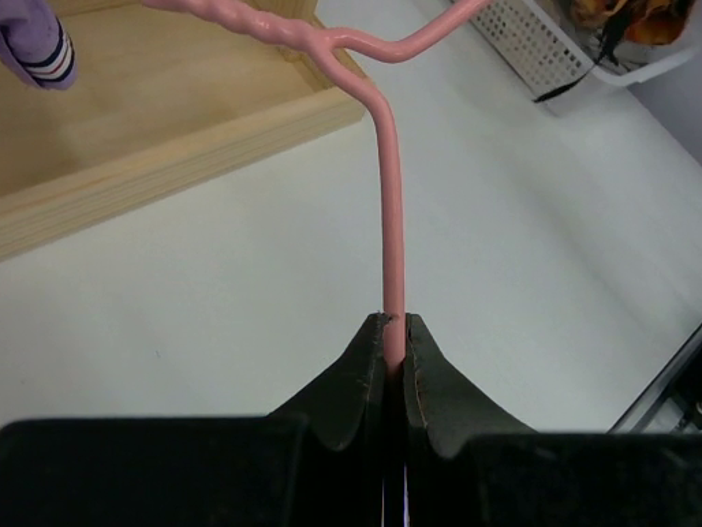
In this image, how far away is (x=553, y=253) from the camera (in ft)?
1.864

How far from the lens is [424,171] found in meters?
0.570

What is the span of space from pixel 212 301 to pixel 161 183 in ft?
0.352

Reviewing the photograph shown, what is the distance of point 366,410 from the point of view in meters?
0.083

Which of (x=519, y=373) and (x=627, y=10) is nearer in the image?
(x=519, y=373)

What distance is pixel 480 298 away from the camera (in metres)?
0.514

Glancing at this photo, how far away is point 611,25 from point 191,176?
1.532 ft

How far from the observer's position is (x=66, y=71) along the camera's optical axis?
31.0cm

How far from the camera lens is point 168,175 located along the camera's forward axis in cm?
45.0

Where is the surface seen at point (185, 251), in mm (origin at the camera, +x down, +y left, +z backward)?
(-10, 138, -455)

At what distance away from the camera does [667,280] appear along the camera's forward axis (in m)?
0.600

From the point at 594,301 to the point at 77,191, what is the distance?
0.494 meters

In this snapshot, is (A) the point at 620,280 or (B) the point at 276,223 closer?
(B) the point at 276,223

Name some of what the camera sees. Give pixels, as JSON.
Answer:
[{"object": "hanger", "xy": [388, 206]}]

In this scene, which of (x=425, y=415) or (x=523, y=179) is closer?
(x=425, y=415)

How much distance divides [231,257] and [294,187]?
9.7 cm

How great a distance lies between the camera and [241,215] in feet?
1.594

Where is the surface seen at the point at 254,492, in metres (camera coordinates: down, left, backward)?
(0.014, 0.006, -0.032)
